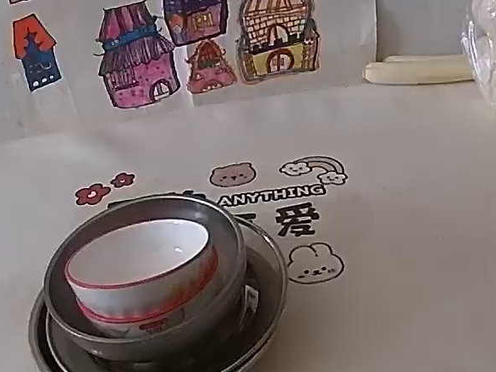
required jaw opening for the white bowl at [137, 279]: 85 mm
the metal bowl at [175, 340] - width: 124 mm
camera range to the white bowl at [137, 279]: 356 mm
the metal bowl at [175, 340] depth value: 339 mm
